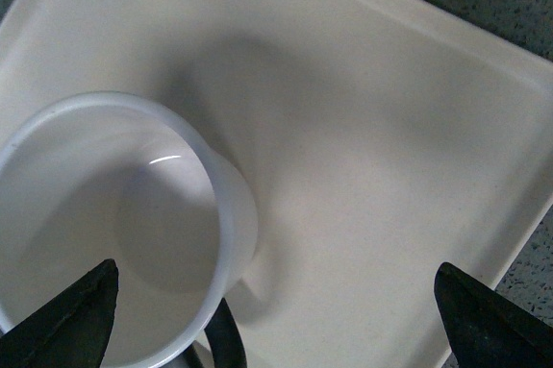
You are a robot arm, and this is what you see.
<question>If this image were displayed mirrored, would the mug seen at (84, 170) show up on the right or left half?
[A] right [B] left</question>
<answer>A</answer>
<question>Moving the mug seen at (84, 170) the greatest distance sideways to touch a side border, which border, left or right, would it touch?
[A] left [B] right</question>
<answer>B</answer>
